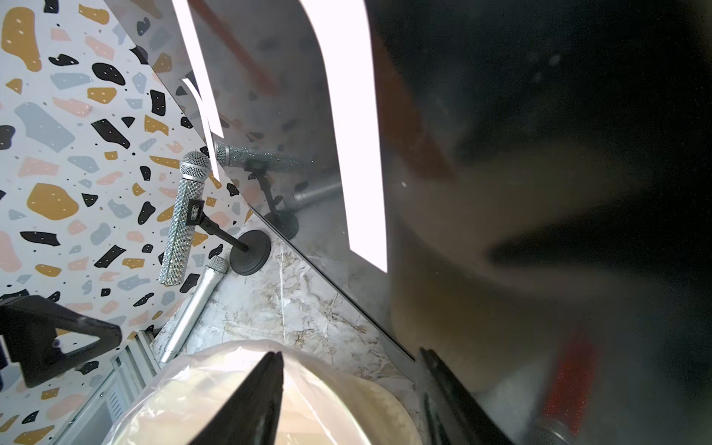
Q1. Judging from the image, how far is the spot at column 252, row 272 from the spot at column 372, row 355?
A. 6.1 inches
B. 13.4 inches
A1. B

Q2. Judging from the image, how far is the spot at column 510, row 430 from the spot at column 180, row 291?
A. 17.9 inches
B. 6.1 inches
C. 10.4 inches
D. 30.7 inches
A2. D

Q3. Judging from the image, how far is the spot at column 234, row 364 from the spot at column 81, row 232?
A. 21.2 inches
B. 44.4 inches
A3. A

Q4. How far is the spot at column 252, row 272 from where the picture was taken?
A. 6.1 inches
B. 15.1 inches
C. 9.6 inches
D. 23.9 inches
A4. D

Q5. In this picture, how far from the camera is the spot at column 180, row 291?
A. 7.6 inches
B. 27.1 inches
C. 14.3 inches
D. 51.2 inches
A5. B

